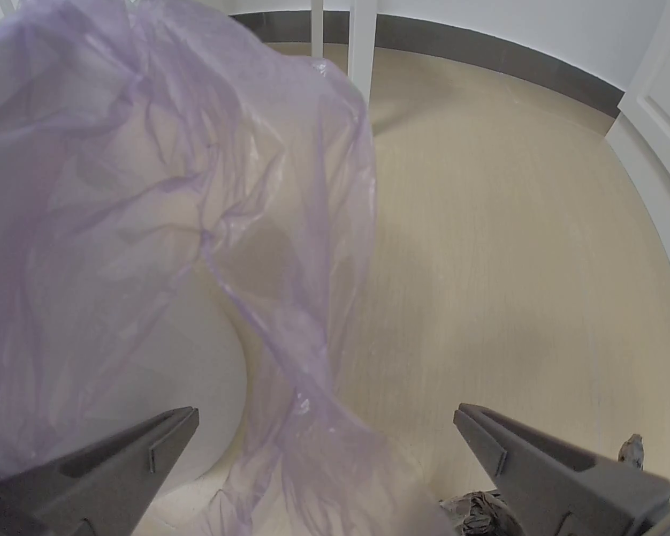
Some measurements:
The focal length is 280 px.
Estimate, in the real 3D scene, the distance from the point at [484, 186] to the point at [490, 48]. 56.6 centimetres
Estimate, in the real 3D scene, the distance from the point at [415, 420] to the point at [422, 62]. 77.4 centimetres
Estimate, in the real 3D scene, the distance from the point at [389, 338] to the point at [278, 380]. 10.3 centimetres
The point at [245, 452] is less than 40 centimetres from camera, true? yes
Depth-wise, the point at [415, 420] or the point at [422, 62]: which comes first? I'd say the point at [415, 420].
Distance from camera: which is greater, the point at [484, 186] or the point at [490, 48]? The point at [490, 48] lies farther out.
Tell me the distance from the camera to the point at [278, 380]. 20.4 centimetres from the camera.
